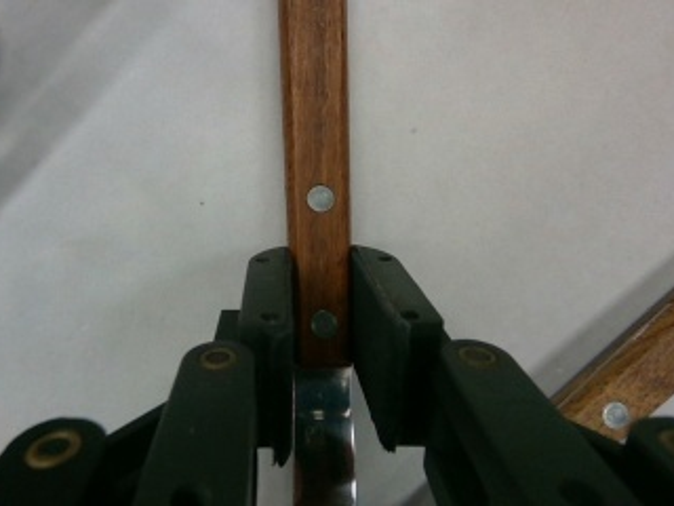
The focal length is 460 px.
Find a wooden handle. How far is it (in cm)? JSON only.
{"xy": [308, 226], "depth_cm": 8.9}
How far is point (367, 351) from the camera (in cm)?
8.0
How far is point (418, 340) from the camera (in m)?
0.068
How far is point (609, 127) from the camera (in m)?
0.116
